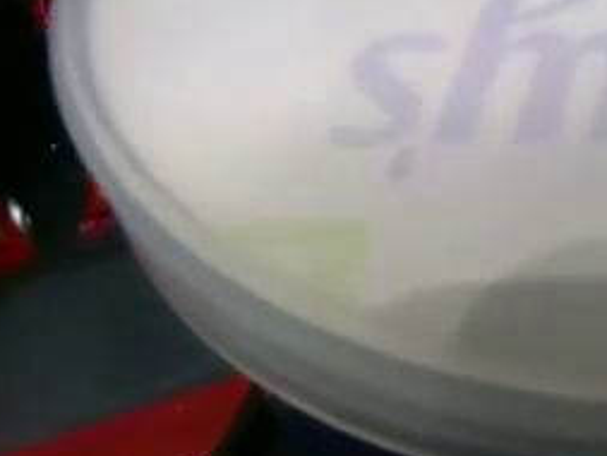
Question: Is the gap between the camera and the spot at [87, 339] smaller than 20 cm?
Answer: No

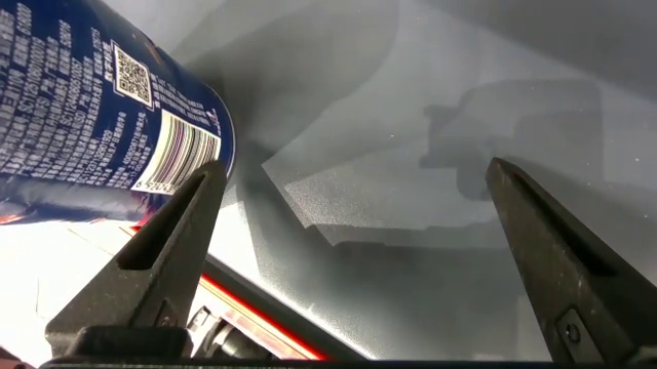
Question: Is the gap between the camera and the blue can at [103, 113] smaller than 6 cm?
Answer: No

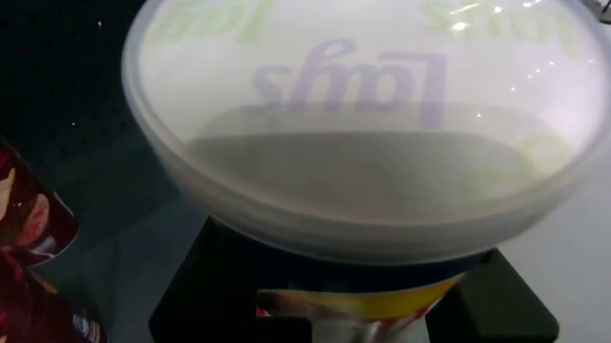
Question: Is the gap between the camera and the spot at [29, 281] smaller than 10 cm?
Answer: No

